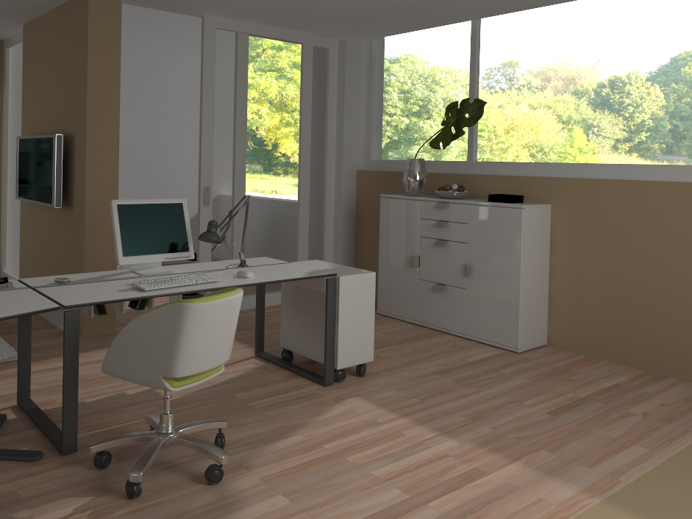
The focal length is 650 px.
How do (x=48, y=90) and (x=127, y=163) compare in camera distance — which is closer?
(x=48, y=90)

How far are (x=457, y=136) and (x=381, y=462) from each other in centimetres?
296

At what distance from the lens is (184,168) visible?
8468mm

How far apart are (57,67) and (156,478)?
3806 mm

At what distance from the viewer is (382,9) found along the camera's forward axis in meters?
5.02

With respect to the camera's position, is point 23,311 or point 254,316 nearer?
point 23,311

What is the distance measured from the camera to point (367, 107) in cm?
657

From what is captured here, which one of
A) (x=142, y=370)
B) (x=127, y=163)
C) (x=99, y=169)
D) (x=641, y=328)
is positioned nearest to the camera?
(x=142, y=370)

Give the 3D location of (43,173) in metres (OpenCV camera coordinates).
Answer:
(-2.48, -0.70, 5.27)

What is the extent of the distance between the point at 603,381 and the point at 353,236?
3058mm

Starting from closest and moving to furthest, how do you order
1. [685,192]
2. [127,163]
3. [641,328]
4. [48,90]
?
1. [685,192]
2. [641,328]
3. [48,90]
4. [127,163]

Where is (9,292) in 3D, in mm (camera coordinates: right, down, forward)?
(-1648, 160, 3234)

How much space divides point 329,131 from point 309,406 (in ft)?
11.3

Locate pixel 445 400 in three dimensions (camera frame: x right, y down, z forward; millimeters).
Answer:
(581, 814, 3917)

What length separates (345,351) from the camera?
4114 mm

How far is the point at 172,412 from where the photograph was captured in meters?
3.00

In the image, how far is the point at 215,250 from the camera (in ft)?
19.0

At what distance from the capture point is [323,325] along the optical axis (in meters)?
4.17

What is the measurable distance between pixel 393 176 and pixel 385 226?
0.66 m

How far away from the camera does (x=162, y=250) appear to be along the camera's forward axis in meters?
3.87

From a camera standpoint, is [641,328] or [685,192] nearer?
[685,192]

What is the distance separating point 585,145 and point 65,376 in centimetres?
381

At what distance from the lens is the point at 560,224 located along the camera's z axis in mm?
4913
